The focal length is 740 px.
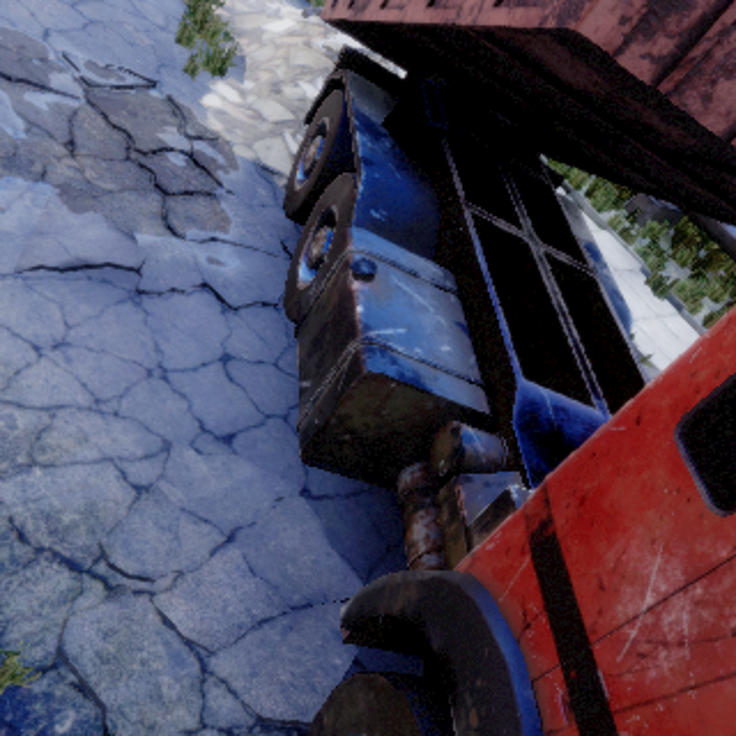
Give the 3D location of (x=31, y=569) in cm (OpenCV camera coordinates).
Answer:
(-171, 104, 374)

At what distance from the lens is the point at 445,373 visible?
4152mm

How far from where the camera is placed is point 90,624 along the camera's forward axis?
362 cm

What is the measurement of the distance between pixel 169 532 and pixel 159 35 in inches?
267

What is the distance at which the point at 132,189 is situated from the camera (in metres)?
6.57

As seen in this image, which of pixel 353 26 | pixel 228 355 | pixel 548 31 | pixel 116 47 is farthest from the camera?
pixel 116 47

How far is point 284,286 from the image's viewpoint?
668 cm

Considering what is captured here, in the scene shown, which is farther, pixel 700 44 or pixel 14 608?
pixel 14 608

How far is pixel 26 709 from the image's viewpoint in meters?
3.26

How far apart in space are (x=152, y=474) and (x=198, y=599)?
0.88 metres

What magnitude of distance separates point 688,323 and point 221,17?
851 centimetres

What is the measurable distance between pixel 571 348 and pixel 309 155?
3675mm

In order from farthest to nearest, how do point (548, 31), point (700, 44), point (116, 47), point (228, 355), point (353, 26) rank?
point (116, 47), point (353, 26), point (228, 355), point (548, 31), point (700, 44)

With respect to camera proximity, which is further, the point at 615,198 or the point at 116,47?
the point at 615,198

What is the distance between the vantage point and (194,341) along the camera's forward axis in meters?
5.61

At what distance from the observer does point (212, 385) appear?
212 inches

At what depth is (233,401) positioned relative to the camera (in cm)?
536

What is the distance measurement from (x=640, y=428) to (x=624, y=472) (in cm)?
14

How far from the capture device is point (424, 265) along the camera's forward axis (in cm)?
496

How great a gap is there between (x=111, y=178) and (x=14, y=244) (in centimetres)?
141

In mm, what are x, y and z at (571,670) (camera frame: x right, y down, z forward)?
(591, 882, 2023)

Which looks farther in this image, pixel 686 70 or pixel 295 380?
pixel 295 380

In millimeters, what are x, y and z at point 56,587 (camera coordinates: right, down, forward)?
(-1583, 1139, 3732)
